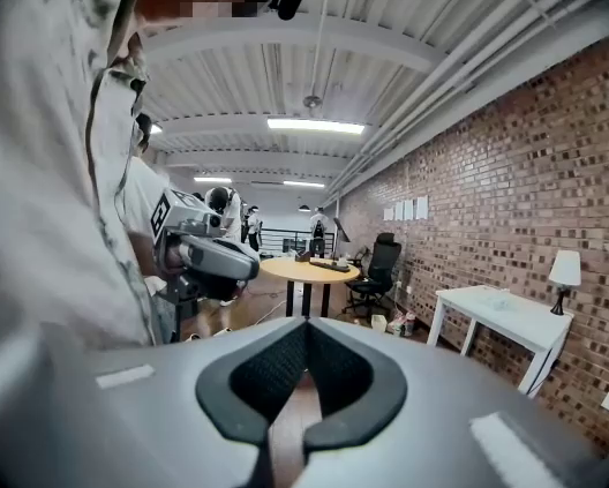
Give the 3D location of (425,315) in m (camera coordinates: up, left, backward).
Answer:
(-0.861, -1.414, -1.746)

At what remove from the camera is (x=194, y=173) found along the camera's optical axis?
4805mm

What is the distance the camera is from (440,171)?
1.570 meters

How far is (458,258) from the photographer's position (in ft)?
4.443

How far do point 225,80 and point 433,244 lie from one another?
3.247 meters

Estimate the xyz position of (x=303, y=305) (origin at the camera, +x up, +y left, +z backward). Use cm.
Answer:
(-54.9, 0.6, -152.1)

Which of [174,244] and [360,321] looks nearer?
[174,244]

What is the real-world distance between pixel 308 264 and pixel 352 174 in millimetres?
3190

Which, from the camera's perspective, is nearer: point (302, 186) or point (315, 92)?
point (315, 92)

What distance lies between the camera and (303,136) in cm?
310.8

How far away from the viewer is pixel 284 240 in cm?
516.1

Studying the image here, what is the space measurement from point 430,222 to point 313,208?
148.81 inches

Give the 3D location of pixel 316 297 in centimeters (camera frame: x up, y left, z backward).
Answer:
(-85.3, -19.3, -273.6)

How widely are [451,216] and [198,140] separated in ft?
15.689

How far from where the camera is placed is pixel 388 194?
2784 millimetres

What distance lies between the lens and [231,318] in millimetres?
1879

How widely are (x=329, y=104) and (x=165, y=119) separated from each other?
2940 mm

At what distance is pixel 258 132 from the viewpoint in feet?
8.274

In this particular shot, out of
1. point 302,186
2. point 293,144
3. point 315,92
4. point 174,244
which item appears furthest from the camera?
point 302,186

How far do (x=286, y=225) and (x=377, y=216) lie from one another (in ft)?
9.418

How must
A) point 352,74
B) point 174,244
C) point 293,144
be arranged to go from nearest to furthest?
1. point 174,244
2. point 352,74
3. point 293,144

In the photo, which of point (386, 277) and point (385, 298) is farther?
point (385, 298)

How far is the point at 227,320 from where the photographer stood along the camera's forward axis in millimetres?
1839
